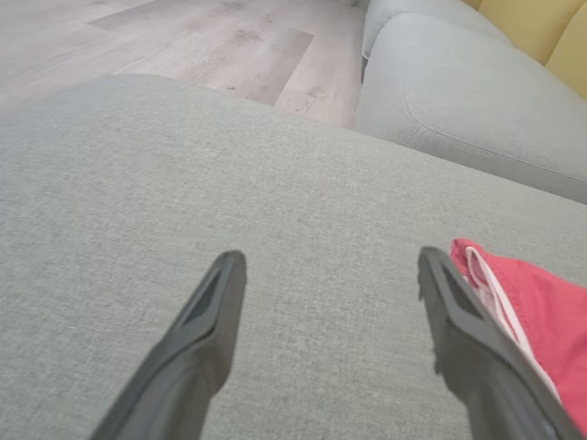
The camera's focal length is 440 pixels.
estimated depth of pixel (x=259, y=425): 0.19m
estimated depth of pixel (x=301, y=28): 2.42m
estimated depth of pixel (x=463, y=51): 1.04m
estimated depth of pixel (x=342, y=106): 1.61m
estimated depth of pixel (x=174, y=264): 0.24m
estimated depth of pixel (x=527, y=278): 0.24m
